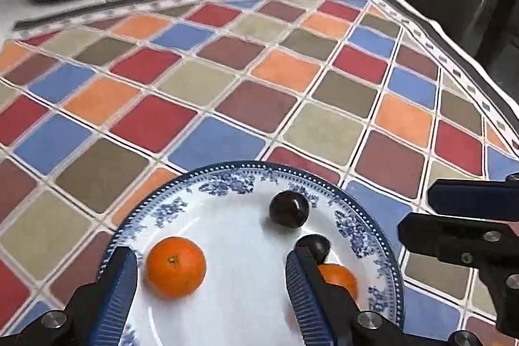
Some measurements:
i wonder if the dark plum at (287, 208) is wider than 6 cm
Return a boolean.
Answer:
False
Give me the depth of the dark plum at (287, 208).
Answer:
Around 247 mm
